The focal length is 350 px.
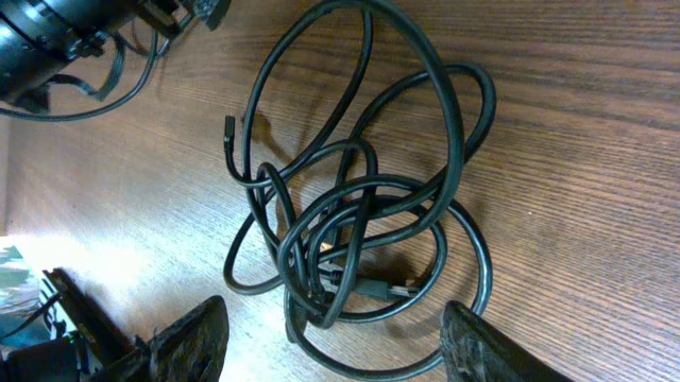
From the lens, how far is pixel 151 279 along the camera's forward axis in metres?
0.36

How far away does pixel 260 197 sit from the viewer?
239 mm

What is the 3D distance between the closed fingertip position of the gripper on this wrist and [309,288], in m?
0.08

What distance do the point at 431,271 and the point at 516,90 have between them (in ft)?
0.32

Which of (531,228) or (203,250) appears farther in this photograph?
(203,250)

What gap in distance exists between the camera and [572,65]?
148 millimetres

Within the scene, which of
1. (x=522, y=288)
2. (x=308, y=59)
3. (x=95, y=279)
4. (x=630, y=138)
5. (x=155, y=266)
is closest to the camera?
(x=630, y=138)

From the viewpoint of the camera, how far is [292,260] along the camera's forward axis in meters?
0.18

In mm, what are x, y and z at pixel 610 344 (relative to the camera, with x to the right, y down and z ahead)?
(111, 63, 139)

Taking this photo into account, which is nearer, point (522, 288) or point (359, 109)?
point (522, 288)

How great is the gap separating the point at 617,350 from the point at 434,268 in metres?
0.08

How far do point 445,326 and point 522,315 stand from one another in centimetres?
8.9

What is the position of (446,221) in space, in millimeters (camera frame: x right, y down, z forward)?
(57, 16, 179)

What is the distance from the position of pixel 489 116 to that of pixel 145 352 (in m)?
0.15

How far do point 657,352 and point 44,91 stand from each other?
0.37 meters

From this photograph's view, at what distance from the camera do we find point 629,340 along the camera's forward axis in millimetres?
136

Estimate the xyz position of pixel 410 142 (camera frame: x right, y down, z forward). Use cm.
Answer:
(4.1, -2.6, 19.2)

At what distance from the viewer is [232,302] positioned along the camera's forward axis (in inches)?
11.13

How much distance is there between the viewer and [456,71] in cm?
17.4

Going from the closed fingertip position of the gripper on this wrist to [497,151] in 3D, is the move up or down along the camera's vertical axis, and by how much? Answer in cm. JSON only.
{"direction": "up", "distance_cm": 5.3}

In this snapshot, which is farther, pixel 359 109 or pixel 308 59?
pixel 308 59

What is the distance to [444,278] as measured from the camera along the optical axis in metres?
0.18

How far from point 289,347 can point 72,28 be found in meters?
0.25

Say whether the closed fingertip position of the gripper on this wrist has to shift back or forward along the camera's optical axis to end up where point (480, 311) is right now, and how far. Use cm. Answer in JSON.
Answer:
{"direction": "forward", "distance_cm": 6.1}

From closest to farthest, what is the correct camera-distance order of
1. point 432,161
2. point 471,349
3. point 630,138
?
point 471,349, point 630,138, point 432,161

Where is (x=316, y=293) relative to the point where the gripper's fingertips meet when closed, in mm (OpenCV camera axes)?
(-10, 18, 81)

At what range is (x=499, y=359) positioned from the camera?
0.06 metres
